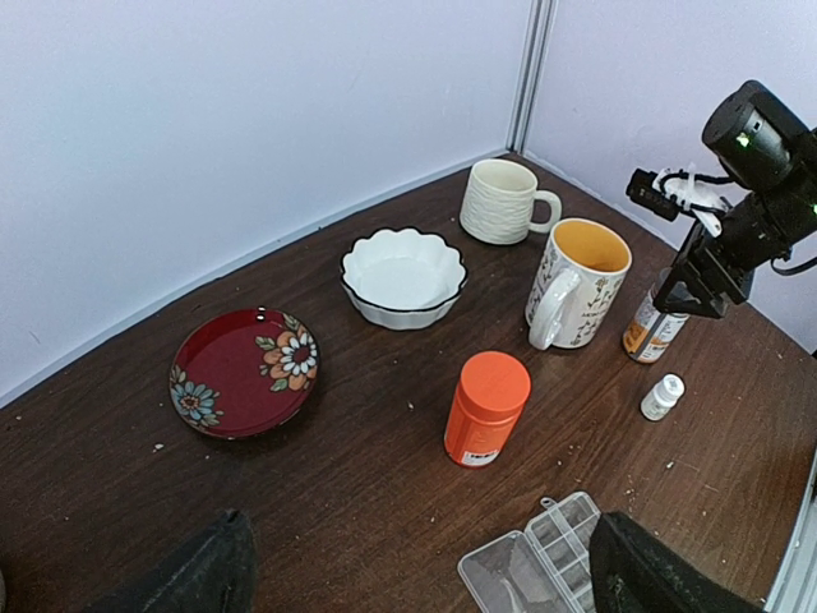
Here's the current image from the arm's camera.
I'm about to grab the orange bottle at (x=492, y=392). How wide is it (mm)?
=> Roughly 49 mm
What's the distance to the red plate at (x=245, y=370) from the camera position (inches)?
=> Roughly 16.1 in
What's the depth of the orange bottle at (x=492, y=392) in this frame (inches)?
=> Roughly 11.6 in
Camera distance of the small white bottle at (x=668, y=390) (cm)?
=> Roughly 37.4 cm
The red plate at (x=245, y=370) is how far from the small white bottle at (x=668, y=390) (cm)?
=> Roughly 42.4 cm
